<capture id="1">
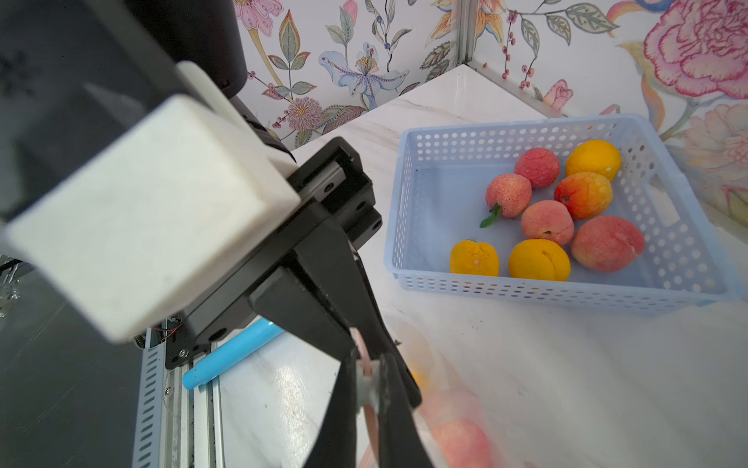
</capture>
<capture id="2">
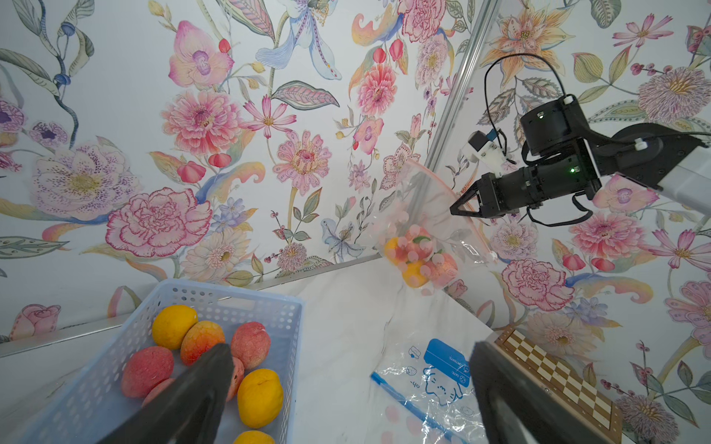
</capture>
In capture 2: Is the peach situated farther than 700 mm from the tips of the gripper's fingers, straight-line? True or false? False.
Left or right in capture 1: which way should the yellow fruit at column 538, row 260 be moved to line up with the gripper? Left.
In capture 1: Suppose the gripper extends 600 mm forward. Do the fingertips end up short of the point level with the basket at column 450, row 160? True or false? False.
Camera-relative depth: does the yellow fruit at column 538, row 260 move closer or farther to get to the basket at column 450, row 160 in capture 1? Farther.
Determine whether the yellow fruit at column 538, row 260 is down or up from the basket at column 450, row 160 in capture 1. Down.
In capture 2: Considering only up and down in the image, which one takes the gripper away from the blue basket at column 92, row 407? Up.
